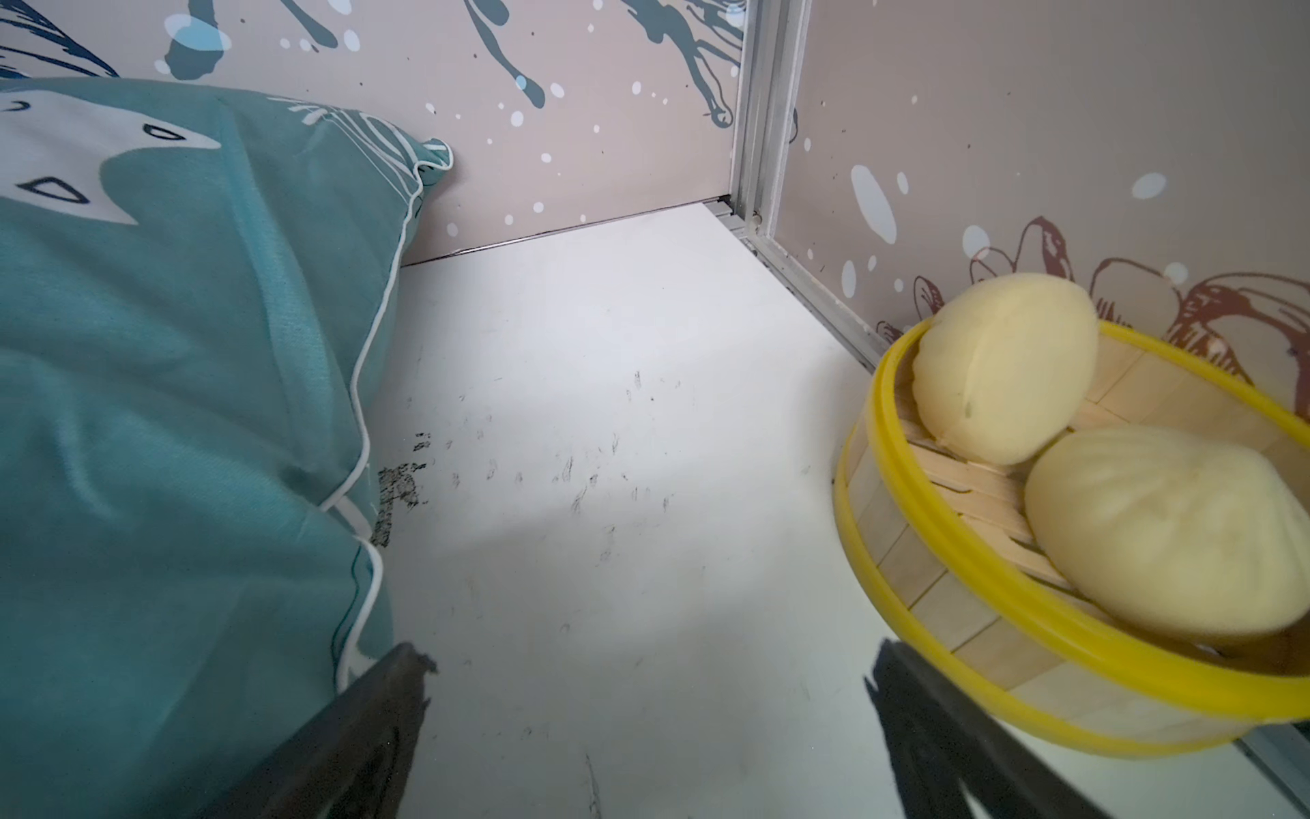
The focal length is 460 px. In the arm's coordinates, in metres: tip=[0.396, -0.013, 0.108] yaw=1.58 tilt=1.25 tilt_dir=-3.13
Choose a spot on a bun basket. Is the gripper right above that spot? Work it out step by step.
Bun basket: at (894, 539)
Spot straight below the gripper: (655, 765)
Offset right in the image ≈ 0.094 m
Offset up in the image ≈ 0.062 m
Image right, in the arm's axes = (cos(yaw), sin(yaw)) = (cos(1.58), sin(1.58)) = (-0.009, 1.000)
Image up, in the arm's axes = (-sin(yaw), cos(yaw)) = (-1.000, -0.009)
Move = offset right · image right + offset up · image up = 0.094 · (-0.009, 1.000) + 0.062 · (-1.000, -0.009) = (-0.063, 0.093) m
Target = tip + move = (0.396, -0.013) + (-0.063, 0.093) = (0.333, 0.080) m
Distance to move = √((-0.063)² + 0.093²) = 0.112 m
Lined up (within 0.02 m)? 0.112 ≥ 0.02, so no
